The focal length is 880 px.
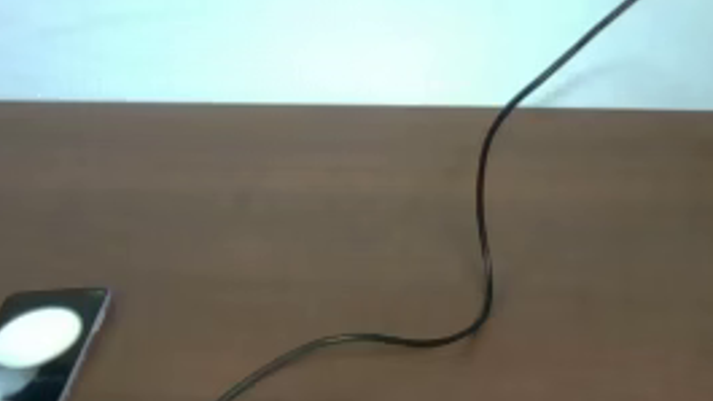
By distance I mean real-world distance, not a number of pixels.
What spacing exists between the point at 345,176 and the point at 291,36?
0.155 m

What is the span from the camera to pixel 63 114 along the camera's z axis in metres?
0.901

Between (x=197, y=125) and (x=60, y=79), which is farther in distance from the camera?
(x=60, y=79)

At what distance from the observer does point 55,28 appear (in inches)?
34.67

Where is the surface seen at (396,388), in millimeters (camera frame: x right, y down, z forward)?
(25, 115, 531)

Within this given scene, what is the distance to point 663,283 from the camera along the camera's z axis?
22.58 inches

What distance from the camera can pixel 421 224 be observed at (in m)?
0.674

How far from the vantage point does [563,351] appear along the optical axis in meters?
0.534

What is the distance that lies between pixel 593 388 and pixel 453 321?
0.363 ft

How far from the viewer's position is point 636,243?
2.020ft

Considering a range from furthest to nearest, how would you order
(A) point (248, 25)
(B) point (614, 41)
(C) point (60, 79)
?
1. (C) point (60, 79)
2. (A) point (248, 25)
3. (B) point (614, 41)

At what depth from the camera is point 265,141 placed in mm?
814

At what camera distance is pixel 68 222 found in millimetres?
745

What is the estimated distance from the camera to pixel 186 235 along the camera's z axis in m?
0.704

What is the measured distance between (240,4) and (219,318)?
12.63 inches

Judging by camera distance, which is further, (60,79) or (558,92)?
(60,79)

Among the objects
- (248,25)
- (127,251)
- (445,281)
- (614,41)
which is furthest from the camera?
(248,25)

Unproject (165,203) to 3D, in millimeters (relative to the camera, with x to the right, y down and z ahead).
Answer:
(-146, 5, 749)

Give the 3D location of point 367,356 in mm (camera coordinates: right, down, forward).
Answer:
(8, 99, 561)

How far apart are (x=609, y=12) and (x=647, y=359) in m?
0.341

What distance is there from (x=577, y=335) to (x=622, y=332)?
0.030 meters

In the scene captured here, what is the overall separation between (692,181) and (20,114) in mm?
626
